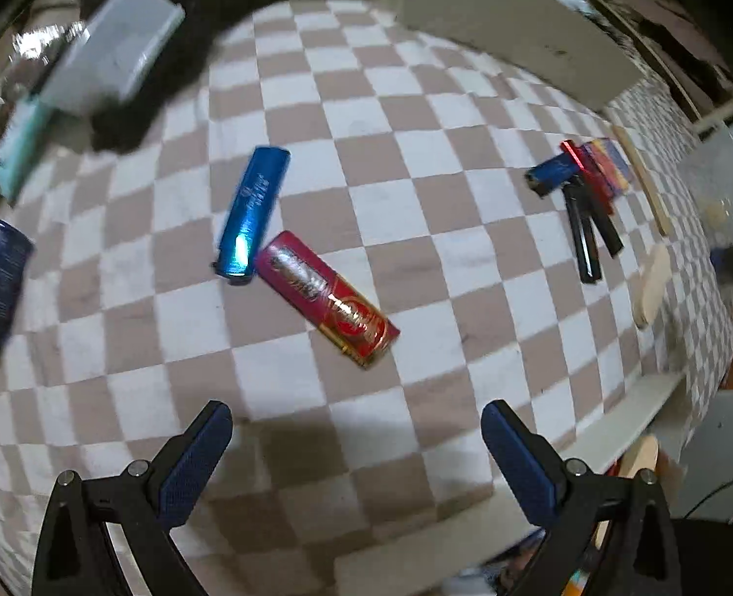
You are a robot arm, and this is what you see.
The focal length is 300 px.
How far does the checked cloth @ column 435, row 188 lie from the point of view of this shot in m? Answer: ~0.175 m
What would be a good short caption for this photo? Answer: Gripper over small items on checked cloth
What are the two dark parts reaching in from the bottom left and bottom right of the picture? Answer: Gripper fingers
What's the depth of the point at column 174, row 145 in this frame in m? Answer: ~0.152 m
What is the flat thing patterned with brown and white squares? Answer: It is a checked cloth or covering spread over the surface.
